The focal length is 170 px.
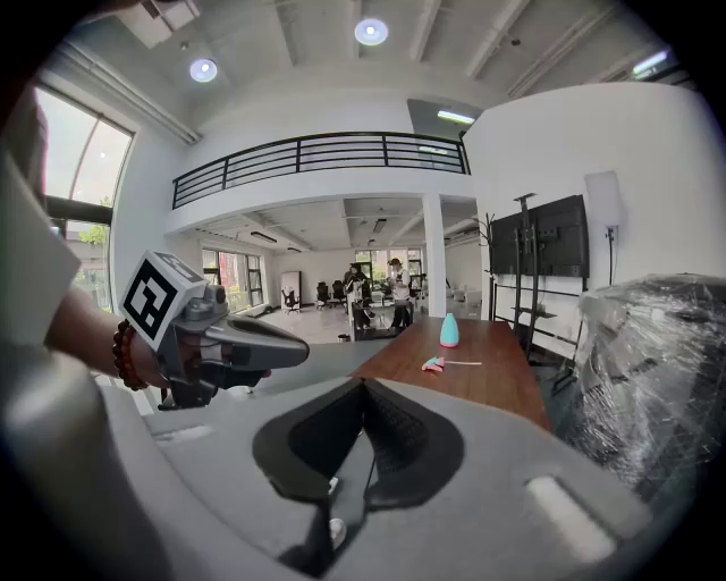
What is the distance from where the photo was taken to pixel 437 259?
257.3 centimetres

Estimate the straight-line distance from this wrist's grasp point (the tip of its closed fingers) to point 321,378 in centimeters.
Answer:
197.0

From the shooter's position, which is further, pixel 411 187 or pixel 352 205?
pixel 352 205

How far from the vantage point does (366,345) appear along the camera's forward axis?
2.582 m

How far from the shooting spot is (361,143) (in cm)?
244.2

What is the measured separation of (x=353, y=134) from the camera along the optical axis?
2.376 metres

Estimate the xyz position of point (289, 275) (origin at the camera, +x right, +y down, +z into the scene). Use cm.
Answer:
(-262.3, -55.1, 570.7)

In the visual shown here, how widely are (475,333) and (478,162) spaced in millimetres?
3109

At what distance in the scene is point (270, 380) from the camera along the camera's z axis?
1726 mm

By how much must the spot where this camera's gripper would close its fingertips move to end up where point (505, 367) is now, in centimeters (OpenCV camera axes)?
(49.8, 21.3, 36.5)

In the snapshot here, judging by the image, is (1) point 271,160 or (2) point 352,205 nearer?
(1) point 271,160

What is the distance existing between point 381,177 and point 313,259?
13.196 feet

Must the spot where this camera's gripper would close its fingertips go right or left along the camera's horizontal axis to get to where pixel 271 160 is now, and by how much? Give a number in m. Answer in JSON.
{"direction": "left", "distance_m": 1.638}

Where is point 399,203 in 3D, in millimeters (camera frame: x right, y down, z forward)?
(748, -1864, 3394)

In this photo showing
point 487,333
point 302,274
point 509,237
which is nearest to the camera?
point 487,333

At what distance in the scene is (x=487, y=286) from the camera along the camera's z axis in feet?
8.143

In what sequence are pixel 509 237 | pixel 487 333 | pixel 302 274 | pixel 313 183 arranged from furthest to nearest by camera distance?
pixel 302 274 → pixel 313 183 → pixel 509 237 → pixel 487 333

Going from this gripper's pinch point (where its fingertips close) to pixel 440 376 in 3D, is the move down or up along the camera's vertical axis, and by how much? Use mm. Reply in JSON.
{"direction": "down", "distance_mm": 223}

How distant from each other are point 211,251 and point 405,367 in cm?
582.2

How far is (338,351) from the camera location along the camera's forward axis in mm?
2446

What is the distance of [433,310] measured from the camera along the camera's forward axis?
268.9 centimetres

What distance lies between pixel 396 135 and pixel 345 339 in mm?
3794

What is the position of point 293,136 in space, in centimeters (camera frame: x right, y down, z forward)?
(-127.8, -275.6, 231.6)

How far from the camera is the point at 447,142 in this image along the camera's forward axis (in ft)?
8.234

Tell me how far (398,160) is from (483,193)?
60.90 inches

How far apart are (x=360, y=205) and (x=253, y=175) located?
2171mm

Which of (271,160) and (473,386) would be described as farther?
(271,160)
